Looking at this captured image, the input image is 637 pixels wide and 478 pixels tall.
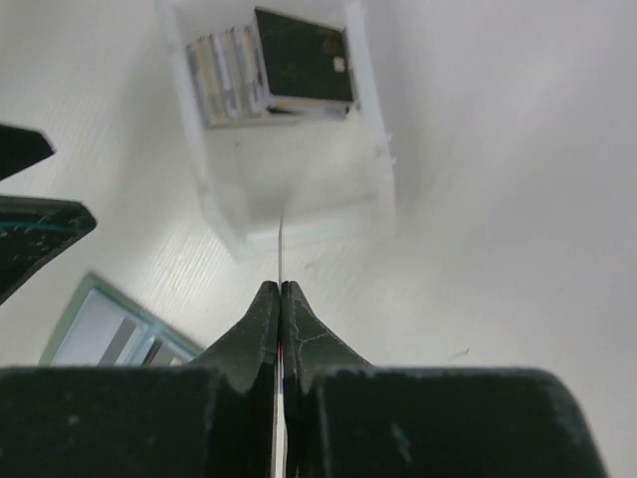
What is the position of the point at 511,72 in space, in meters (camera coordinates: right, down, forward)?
(0.137, -0.119, 0.318)

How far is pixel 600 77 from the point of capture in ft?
1.031

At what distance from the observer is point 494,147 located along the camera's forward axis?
1.070 feet

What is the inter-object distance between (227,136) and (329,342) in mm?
253

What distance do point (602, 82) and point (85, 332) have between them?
0.449 metres

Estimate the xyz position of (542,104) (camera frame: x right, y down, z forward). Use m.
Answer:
(0.159, -0.096, 0.319)

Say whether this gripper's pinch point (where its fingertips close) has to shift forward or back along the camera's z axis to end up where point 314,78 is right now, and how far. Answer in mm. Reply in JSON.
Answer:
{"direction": "forward", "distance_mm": 140}

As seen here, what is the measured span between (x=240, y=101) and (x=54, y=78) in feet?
0.635

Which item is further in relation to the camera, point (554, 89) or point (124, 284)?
point (124, 284)

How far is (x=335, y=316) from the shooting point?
35.2 centimetres

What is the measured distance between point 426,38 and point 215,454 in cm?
33.8

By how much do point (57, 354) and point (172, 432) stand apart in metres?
0.418

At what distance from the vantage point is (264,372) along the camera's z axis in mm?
73

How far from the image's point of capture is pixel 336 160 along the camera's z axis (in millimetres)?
335

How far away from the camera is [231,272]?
0.353 m

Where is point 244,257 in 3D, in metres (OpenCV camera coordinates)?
(-0.061, 0.015, 0.346)

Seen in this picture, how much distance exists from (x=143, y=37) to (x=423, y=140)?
234 mm

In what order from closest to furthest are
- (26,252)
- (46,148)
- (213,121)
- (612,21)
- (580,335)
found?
(26,252) → (46,148) → (213,121) → (612,21) → (580,335)

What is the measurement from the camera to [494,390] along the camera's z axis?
3.4cm

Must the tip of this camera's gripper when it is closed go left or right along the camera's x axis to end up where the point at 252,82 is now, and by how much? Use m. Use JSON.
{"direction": "left", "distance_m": 0.028}

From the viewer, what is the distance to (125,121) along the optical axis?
34.2cm

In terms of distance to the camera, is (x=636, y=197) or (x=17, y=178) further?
(x=17, y=178)

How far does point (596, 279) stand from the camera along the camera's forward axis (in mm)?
334

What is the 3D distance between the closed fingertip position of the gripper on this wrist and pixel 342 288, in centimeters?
20.3

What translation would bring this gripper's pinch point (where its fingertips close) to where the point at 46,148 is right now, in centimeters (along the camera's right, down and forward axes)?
(-13.4, -6.6, 7.2)

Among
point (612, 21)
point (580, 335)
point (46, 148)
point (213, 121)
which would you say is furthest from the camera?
point (580, 335)

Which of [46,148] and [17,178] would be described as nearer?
[46,148]
